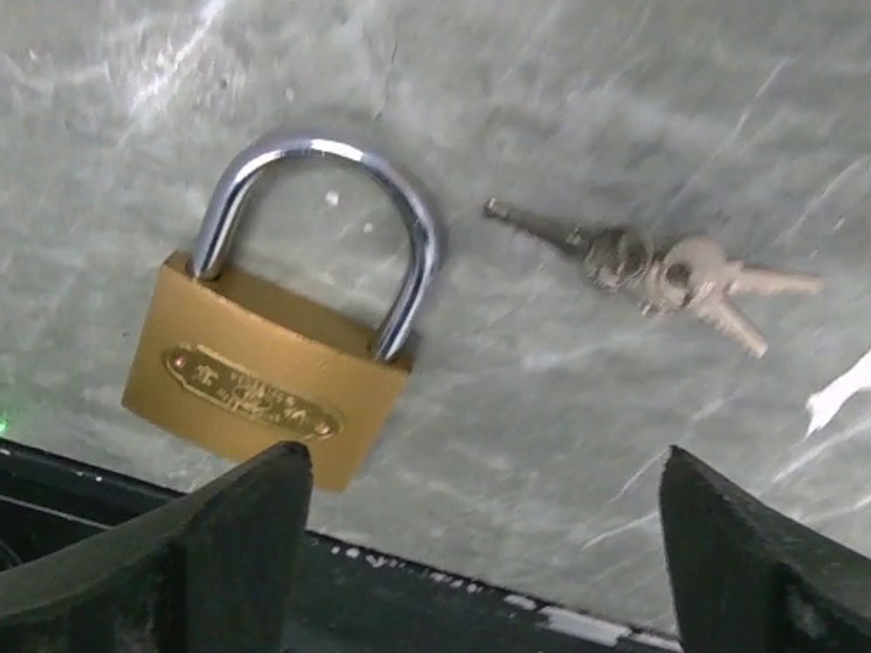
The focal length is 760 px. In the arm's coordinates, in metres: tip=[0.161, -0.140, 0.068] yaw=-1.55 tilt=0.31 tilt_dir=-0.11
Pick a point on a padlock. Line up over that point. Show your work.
Padlock: at (263, 370)
Going straight down, the gripper lands at: (484, 307)
Offset right in the image: about -0.057 m
Offset up in the image: about -0.011 m
Image right, in the arm's axes = (cos(yaw), sin(yaw)) = (cos(-1.55), sin(-1.55)) = (0.021, -1.000)
Image up, in the arm's axes = (-sin(yaw), cos(yaw)) = (1.000, 0.021)
Move = offset right * image right + offset up * image up = -0.057 * (0.021, -1.000) + (-0.011) * (1.000, 0.021) = (-0.012, 0.057) m
New position = tip + move = (0.161, -0.140) + (-0.012, 0.057) = (0.149, -0.083) m
Distance to move = sqrt((-0.012)^2 + 0.057^2) = 0.058 m
Lined up before moving (within 0.02 m)? 0.058 >= 0.02, so no
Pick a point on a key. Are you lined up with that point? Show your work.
Key: at (612, 251)
Going straight down, the gripper lands at: (484, 307)
Offset right in the image: about 0.032 m
Offset up in the image: about 0.017 m
Image right, in the arm's axes = (cos(yaw), sin(yaw)) = (cos(-1.55), sin(-1.55)) = (0.021, -1.000)
Image up, in the arm's axes = (-sin(yaw), cos(yaw)) = (1.000, 0.021)
Move = offset right * image right + offset up * image up = 0.032 * (0.021, -1.000) + 0.017 * (1.000, 0.021) = (0.018, -0.032) m
New position = tip + move = (0.161, -0.140) + (0.018, -0.032) = (0.179, -0.172) m
Distance to move = sqrt(0.018^2 + (-0.032)^2) = 0.037 m
Lined up (within 0.02 m)? 0.037 >= 0.02, so no
